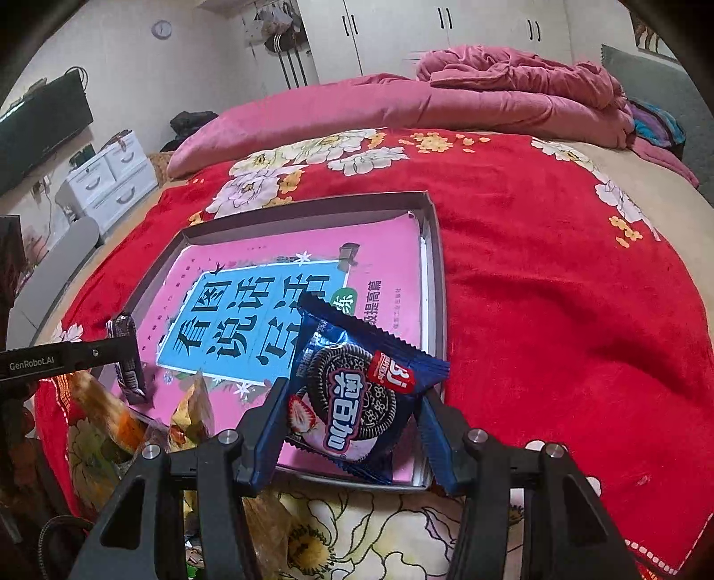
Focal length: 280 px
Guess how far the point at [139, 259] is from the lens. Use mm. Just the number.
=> 333
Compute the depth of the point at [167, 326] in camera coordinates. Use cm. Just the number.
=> 22.7
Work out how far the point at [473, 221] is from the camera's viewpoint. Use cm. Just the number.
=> 21.7
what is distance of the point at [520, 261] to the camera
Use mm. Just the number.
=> 177
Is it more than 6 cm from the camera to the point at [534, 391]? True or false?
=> true
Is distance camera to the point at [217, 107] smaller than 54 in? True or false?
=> false
